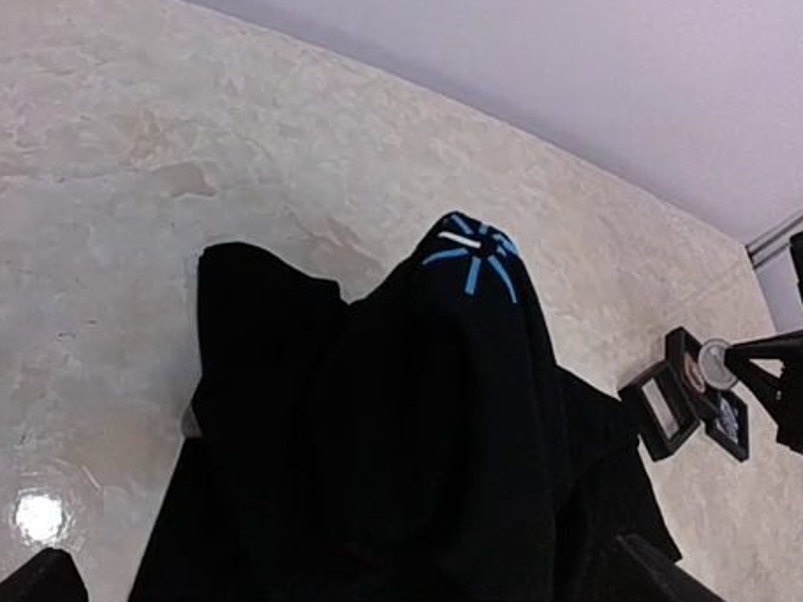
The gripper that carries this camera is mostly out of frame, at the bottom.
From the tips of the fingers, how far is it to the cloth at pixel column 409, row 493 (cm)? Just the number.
14.6

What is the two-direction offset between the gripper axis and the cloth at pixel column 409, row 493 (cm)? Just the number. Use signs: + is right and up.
3.1, -9.0

